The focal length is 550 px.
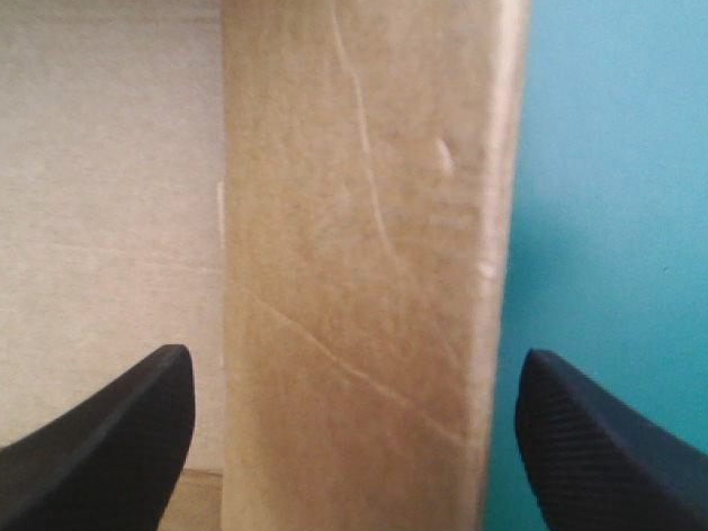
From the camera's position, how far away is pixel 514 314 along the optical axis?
187 mm

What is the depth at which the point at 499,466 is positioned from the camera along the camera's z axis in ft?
0.661

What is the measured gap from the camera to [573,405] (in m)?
0.098

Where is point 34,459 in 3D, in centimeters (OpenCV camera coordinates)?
(-4.3, 2.6, 7.6)

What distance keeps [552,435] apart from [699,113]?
114mm

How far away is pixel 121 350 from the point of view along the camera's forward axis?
0.210 metres

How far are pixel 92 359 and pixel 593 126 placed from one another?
0.193m

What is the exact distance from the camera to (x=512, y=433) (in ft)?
0.654

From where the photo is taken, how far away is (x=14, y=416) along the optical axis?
22.8cm

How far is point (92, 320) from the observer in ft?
0.683

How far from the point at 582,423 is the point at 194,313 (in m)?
0.145

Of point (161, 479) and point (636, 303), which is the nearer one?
point (161, 479)

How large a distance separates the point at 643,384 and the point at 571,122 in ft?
0.293

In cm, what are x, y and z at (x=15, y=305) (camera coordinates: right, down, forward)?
(-12.9, 1.5, 21.3)

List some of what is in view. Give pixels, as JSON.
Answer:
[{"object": "end wall", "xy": [361, 257]}]

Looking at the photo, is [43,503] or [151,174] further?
[151,174]

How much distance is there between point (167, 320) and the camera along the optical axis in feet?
0.673

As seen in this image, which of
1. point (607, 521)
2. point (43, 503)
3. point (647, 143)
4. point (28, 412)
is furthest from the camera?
point (28, 412)
